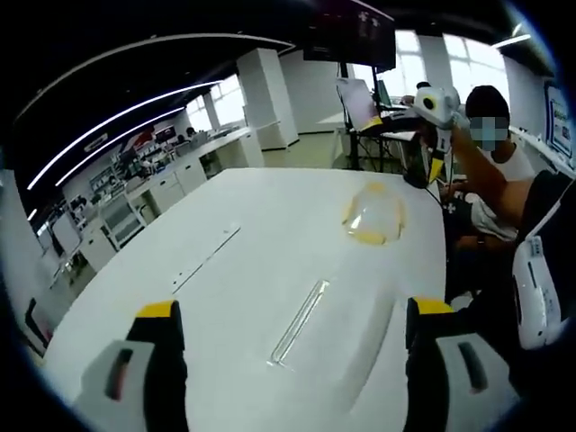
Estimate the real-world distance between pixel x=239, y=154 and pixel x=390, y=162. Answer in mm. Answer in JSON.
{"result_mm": 2380}
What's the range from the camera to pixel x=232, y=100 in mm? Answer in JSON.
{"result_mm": 4893}
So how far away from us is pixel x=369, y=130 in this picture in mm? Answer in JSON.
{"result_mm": 320}
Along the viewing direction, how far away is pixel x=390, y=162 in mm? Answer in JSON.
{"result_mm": 2503}
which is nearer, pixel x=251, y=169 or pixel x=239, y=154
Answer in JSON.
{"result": "pixel x=251, y=169"}
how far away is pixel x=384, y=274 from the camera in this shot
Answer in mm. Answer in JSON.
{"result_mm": 335}
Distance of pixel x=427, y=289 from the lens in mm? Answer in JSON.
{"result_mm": 274}
